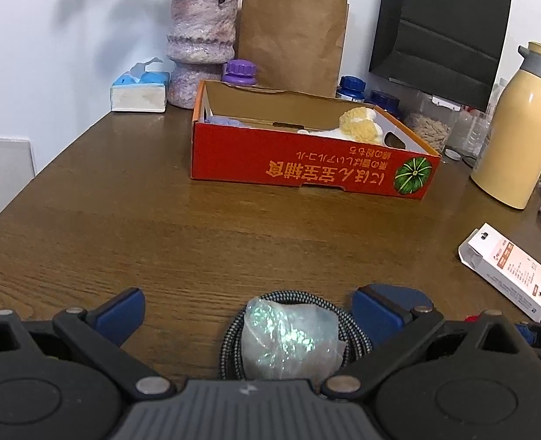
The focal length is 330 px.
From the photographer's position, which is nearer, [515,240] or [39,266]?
[39,266]

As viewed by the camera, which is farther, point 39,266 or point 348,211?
point 348,211

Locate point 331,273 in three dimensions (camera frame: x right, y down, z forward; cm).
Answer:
(5.3, 4.7, 27.9)

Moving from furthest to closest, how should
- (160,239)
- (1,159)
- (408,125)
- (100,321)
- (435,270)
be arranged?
(1,159) → (408,125) → (435,270) → (160,239) → (100,321)

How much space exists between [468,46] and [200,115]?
547 mm

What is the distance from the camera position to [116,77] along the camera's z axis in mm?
631

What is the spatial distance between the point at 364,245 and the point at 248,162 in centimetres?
15.5

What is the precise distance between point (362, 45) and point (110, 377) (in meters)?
0.72

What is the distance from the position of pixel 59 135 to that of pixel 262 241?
2.343 ft

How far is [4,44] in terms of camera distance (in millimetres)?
531

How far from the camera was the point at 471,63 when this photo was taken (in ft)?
1.68

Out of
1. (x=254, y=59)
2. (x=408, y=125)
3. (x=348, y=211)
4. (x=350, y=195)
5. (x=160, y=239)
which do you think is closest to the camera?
(x=160, y=239)

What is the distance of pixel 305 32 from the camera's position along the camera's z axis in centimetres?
53.0

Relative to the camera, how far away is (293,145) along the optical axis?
0.35m

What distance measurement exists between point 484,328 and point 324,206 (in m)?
0.29

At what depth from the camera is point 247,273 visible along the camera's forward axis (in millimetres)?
262

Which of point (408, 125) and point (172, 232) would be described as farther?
point (408, 125)

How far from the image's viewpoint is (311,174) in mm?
380

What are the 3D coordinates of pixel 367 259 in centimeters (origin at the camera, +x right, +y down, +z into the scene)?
(9.4, 3.8, 30.4)

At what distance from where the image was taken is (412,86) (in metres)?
0.55

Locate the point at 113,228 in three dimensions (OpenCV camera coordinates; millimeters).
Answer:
(-143, 9, 274)

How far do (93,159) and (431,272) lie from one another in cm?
42.2

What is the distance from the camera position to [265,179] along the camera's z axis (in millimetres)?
377
